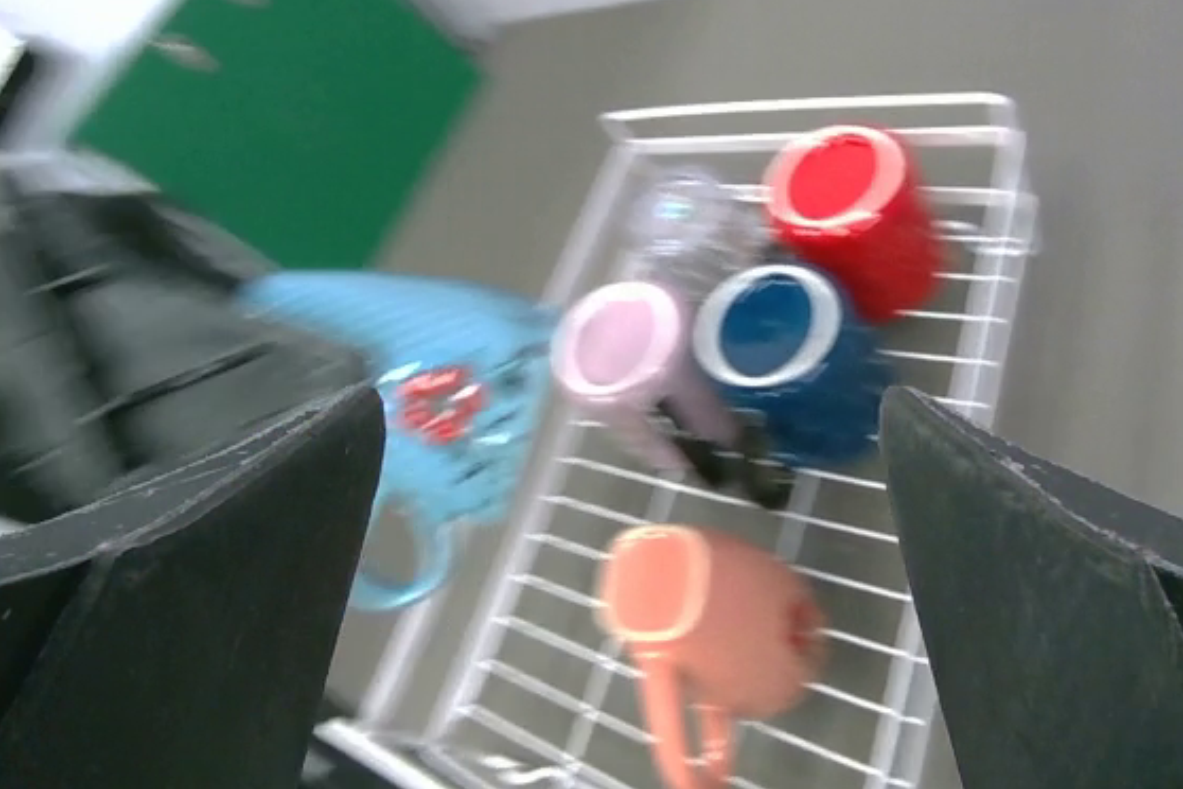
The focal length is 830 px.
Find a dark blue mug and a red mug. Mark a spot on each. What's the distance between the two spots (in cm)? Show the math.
Dark blue mug: pixel (785, 346), depth: about 41.1 cm
Red mug: pixel (846, 204), depth: about 43.8 cm
Offset across the image: about 8.2 cm
Depth offset = 43.8 - 41.1 = 2.7 cm
Straight-line distance = sqrt(offset across the image^2 + depth offset^2) = sqrt(8.2^2 + 2.7^2) = 8.6 cm
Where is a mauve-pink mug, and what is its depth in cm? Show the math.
Position in the image: (624, 367)
Opposite edges: (596, 289), (675, 467)
Size in pixels = sqrt((675 - 596)^2 + (467 - 289)^2) = 195 px
True size: about 11.4 cm
Depth = focal length * true size / size in pixels = 830 * 11.4 / 195 = 48.5 cm
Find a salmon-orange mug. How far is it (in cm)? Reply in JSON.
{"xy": [719, 622], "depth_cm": 34.5}
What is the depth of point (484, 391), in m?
0.269
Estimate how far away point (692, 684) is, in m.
0.350
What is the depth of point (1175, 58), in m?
0.543
